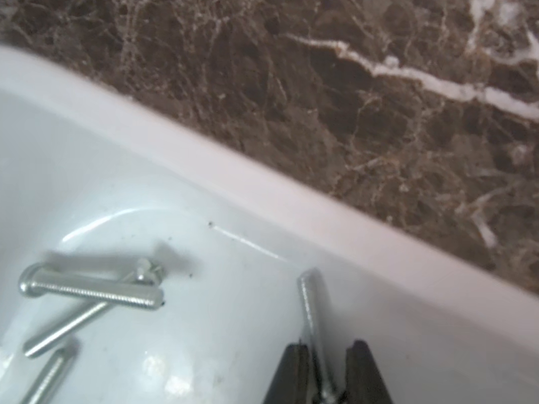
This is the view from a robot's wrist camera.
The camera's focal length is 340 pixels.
Input: How far would the fingers have to move in a straight line to touch the longest screw located at (330, 397)? Measure in inches. Leave out the unit.
Output: 0.3
